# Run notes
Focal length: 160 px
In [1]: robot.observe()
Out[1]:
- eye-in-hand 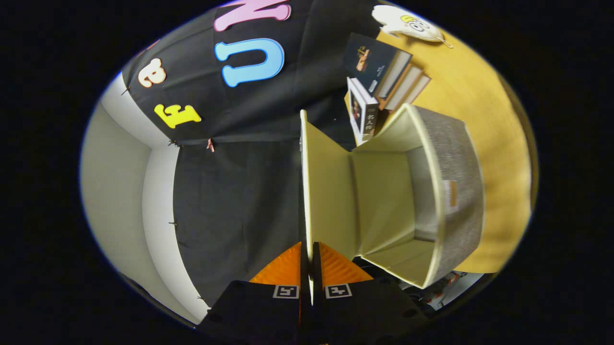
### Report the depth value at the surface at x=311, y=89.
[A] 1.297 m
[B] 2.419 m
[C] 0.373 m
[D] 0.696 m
[D]

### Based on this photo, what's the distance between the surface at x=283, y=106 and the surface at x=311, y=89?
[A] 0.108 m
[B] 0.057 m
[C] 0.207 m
[C]

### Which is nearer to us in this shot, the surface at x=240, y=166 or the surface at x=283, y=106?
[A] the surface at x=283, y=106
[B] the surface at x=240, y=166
[A]

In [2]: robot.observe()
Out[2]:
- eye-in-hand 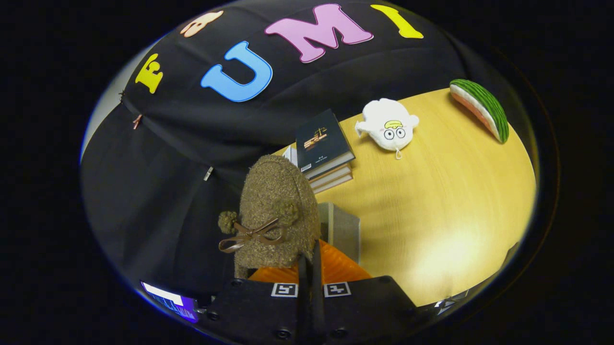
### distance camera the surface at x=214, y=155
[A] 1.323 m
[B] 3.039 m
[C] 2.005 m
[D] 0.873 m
[D]

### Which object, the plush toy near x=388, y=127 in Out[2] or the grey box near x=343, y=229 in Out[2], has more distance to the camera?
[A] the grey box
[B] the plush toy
[B]

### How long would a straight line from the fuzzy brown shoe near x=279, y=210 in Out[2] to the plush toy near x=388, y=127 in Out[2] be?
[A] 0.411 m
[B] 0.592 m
[A]

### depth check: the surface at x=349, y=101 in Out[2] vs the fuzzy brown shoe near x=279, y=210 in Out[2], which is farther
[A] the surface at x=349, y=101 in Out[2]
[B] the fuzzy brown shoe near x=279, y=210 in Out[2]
[A]

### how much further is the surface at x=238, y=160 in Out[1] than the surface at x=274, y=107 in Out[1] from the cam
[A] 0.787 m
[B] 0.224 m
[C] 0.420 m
[B]

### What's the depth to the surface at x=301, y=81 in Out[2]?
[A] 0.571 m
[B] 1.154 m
[A]

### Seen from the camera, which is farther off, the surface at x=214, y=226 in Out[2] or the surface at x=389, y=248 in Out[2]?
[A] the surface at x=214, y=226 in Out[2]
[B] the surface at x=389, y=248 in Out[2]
[A]

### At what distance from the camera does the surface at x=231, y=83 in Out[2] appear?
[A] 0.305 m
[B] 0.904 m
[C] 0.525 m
[C]

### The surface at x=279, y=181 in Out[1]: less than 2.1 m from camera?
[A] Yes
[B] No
[A]

